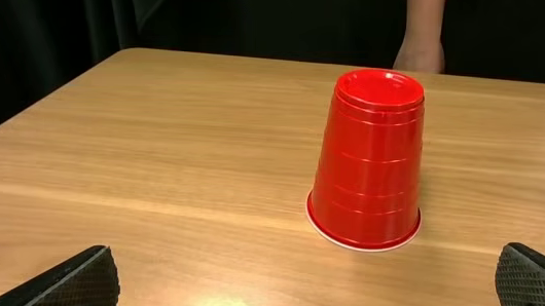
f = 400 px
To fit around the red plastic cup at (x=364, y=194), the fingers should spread 7.1 centimeters.
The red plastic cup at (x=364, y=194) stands 11.2 centimeters high.
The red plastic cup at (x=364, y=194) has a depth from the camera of 28.1 centimeters.
